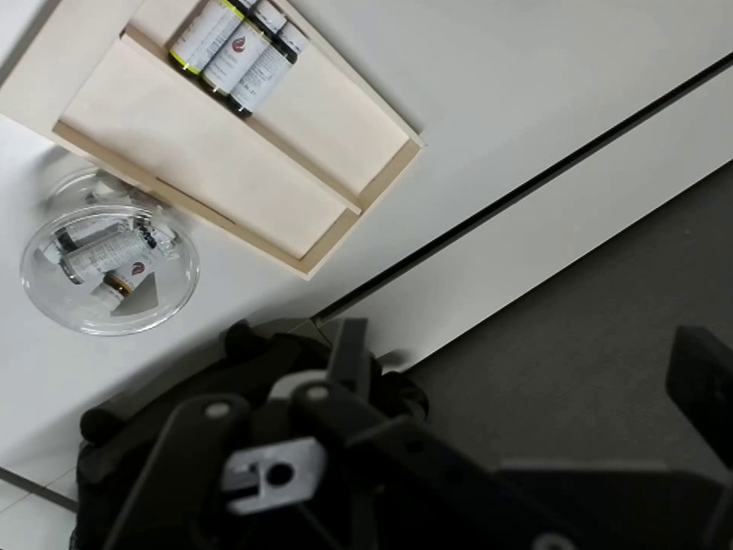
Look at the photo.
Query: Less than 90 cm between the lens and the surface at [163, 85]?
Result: Yep
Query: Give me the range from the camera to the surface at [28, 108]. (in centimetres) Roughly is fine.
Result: About 40 cm
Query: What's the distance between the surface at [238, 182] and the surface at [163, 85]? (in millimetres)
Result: About 100 mm
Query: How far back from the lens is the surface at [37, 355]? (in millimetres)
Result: About 542 mm
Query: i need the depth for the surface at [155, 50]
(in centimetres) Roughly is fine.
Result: About 42 cm
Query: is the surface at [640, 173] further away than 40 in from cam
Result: Nope
